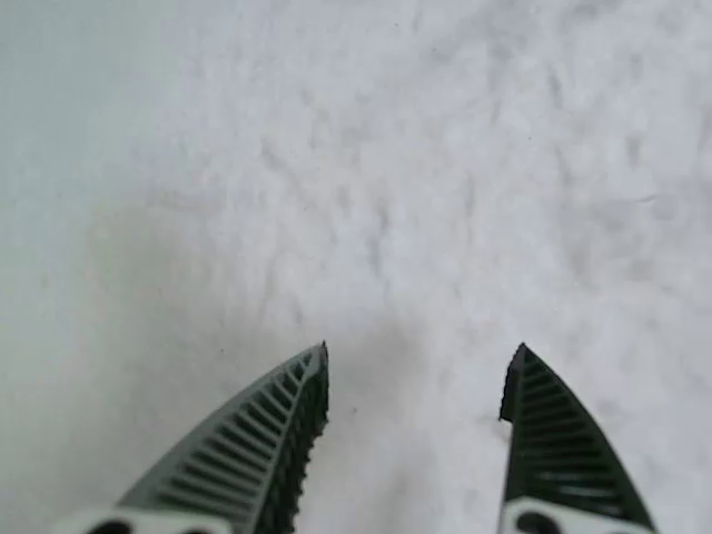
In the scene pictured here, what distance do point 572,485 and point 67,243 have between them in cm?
20.7

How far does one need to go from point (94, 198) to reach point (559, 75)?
19.0 centimetres

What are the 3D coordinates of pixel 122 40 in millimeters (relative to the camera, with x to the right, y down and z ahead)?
(-106, -104, 231)

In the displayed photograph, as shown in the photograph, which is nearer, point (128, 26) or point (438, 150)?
point (438, 150)

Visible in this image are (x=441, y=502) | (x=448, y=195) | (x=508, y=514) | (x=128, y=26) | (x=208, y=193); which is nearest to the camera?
(x=508, y=514)

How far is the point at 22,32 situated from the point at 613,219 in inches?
11.03

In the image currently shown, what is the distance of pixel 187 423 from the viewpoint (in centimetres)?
18.0

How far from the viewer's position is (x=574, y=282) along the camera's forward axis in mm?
163

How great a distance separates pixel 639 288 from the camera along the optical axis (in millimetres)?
158

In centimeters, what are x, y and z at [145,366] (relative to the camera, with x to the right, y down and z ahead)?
(-7.9, 3.7, 18.9)

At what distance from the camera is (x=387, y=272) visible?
17.7cm

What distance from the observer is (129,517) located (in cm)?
7.2

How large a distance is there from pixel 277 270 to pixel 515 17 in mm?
131

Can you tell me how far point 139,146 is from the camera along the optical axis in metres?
0.214

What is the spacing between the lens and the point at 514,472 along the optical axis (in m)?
0.082

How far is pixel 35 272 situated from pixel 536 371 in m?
0.201

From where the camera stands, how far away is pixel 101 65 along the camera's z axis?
0.230m

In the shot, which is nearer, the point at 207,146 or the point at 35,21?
the point at 207,146

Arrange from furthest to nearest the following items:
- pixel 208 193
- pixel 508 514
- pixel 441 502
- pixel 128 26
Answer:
pixel 128 26, pixel 208 193, pixel 441 502, pixel 508 514

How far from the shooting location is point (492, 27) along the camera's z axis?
0.192 meters

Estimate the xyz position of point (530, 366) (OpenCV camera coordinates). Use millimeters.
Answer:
(38, 22, 110)

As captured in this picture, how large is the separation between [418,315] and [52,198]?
165 mm
